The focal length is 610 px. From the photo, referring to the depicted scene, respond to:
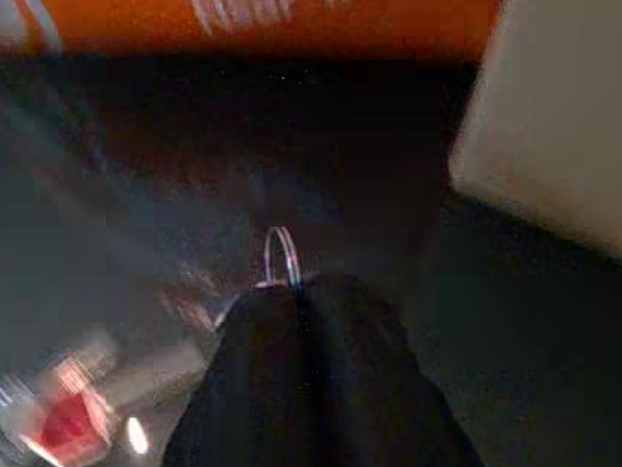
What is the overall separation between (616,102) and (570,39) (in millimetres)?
15

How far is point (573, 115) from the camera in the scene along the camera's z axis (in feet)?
0.407

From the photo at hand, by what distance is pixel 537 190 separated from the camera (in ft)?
0.476

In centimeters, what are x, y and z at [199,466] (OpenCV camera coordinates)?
(-1.2, 2.4, 6.1)

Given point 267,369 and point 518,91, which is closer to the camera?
point 267,369

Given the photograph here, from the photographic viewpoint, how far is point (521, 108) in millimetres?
130

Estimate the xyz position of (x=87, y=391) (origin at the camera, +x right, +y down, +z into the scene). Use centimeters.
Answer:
(-5.5, 3.9, 14.3)

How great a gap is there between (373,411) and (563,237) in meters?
0.107

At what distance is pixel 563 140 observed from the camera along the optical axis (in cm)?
13.0

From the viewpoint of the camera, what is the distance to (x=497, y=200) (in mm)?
156

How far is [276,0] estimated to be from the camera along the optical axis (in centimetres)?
17.2

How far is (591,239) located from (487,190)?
2.6 cm

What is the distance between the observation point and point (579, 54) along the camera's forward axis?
11.3 centimetres

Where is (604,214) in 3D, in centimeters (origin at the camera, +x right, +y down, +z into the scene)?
(6.4, -0.4, 13.9)

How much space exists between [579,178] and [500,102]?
0.024 m

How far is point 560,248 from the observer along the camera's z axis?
0.509 feet

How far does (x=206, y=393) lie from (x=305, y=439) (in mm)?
13

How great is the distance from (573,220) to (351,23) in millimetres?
80

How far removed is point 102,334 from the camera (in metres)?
0.162
